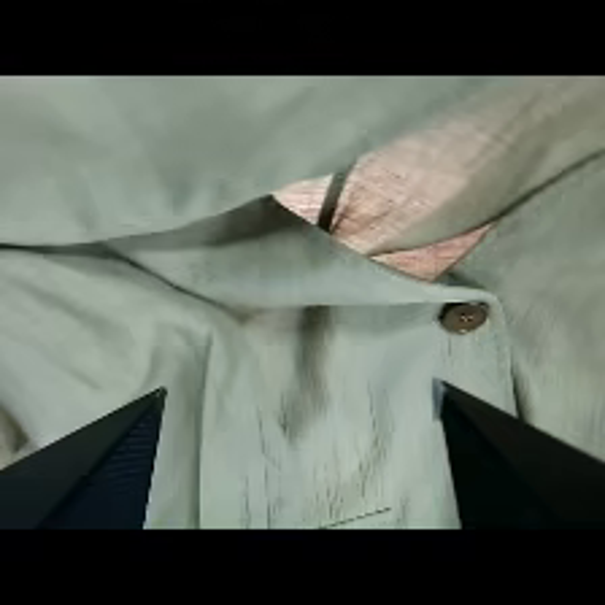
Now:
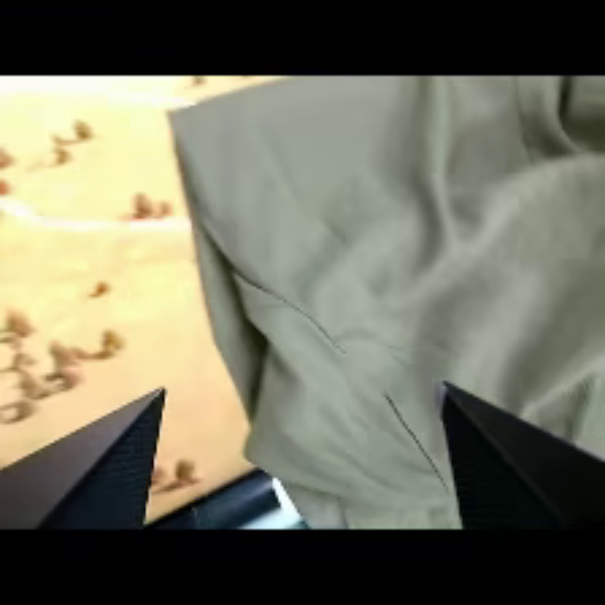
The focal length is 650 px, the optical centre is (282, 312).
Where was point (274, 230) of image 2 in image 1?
out of view
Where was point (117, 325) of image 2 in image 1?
out of view
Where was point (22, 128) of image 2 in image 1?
out of view
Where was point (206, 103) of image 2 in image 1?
out of view
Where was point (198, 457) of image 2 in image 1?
out of view
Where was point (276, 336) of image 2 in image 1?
out of view
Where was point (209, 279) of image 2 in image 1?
out of view
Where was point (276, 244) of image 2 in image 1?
out of view
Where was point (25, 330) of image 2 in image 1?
out of view
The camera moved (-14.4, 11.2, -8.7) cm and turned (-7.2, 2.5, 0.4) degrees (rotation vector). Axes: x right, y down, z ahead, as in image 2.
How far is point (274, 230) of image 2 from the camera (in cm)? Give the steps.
Match in image 1: out of view, so can't triangulate
Depth by eye: about 34.3 cm
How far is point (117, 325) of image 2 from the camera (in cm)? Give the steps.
Match in image 1: out of view, so can't triangulate
Depth by eye: about 35.2 cm
